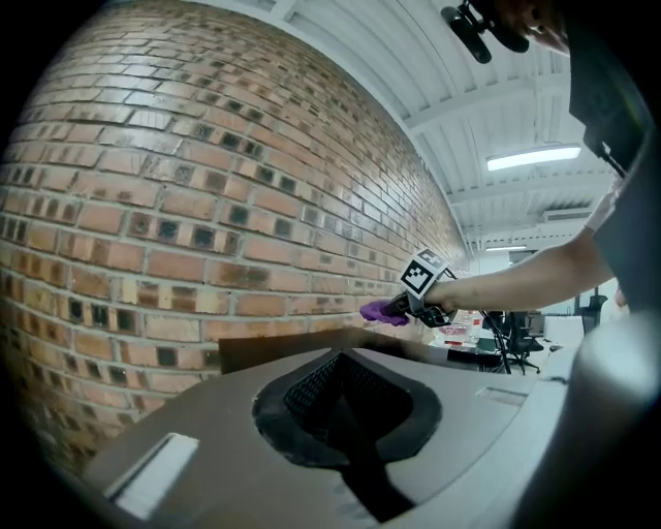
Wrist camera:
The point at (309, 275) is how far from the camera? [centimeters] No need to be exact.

Around 41 cm.

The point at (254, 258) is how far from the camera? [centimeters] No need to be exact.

Around 32 cm.

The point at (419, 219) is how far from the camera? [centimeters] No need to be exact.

Around 99 cm.

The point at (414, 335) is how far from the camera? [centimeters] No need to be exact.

Around 88 cm.

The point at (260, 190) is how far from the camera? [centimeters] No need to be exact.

Around 33 cm.

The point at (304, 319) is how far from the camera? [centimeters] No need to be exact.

Around 39 cm.

